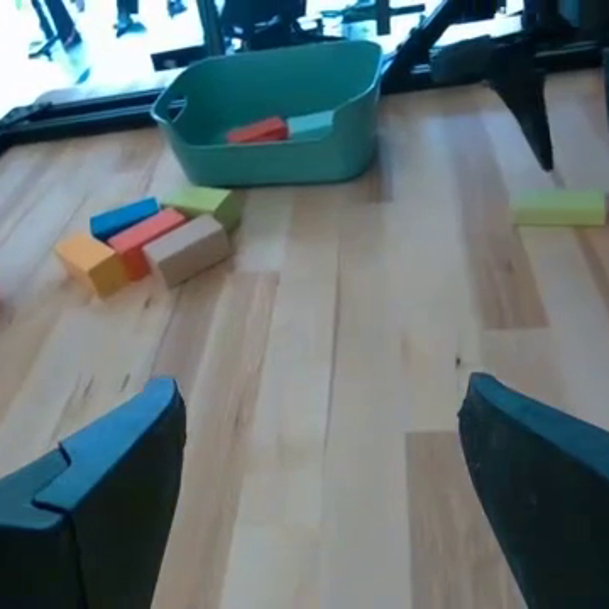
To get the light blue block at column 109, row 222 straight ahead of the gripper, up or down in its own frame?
Down.
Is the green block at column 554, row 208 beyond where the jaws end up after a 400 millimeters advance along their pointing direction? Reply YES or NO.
NO.
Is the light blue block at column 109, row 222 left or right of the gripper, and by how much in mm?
Left 151 millimeters.
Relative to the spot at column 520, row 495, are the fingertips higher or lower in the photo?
Higher.
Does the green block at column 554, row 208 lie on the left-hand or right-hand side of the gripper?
Right.
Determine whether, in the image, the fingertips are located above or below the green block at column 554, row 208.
Below.
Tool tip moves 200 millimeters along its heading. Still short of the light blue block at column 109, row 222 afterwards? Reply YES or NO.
YES.
